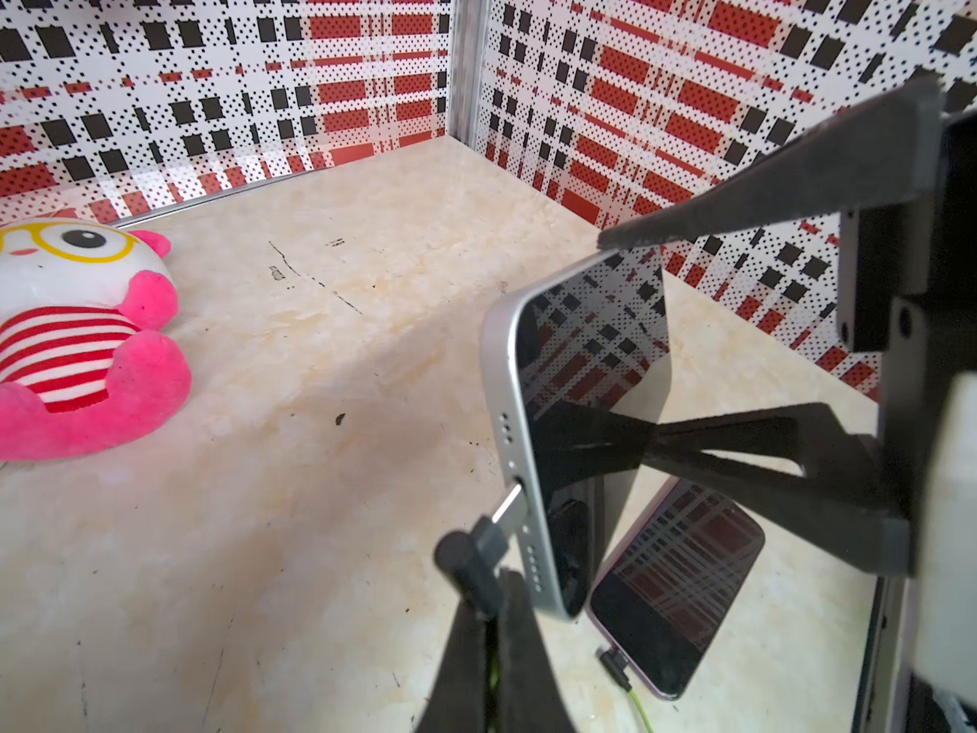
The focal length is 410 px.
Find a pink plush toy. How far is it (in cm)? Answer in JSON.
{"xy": [59, 301], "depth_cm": 27.0}
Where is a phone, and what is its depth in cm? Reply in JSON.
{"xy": [670, 584], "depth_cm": 28.6}
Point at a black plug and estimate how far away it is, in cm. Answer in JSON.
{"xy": [613, 660], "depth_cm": 25.2}
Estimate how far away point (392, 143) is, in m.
0.665
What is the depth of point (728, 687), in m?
0.256
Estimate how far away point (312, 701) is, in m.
0.222
